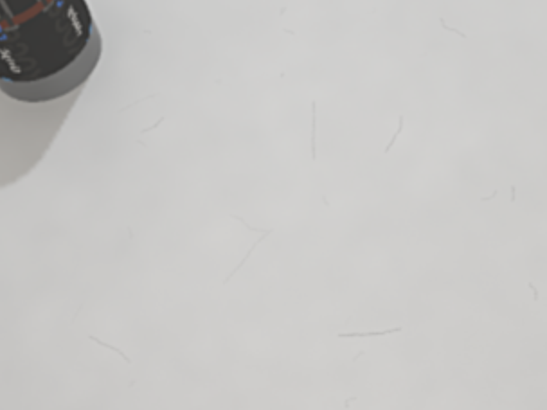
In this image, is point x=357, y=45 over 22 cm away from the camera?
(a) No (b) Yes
b
